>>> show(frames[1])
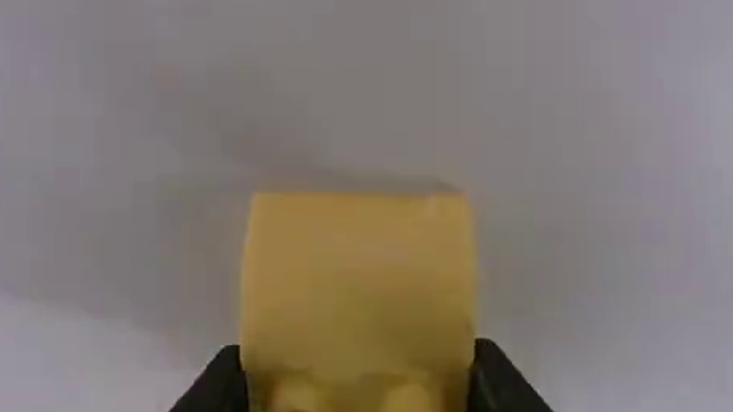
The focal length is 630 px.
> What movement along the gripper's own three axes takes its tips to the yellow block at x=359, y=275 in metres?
Left 0.001m / up 0.022m / back 0.003m.
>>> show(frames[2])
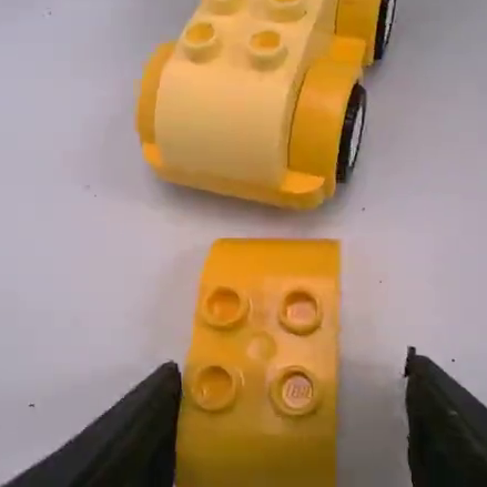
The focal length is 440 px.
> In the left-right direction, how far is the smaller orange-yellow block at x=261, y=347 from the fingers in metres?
Left 0.007m.
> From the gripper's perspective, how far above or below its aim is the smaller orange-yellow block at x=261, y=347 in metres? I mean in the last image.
Up 0.010m.
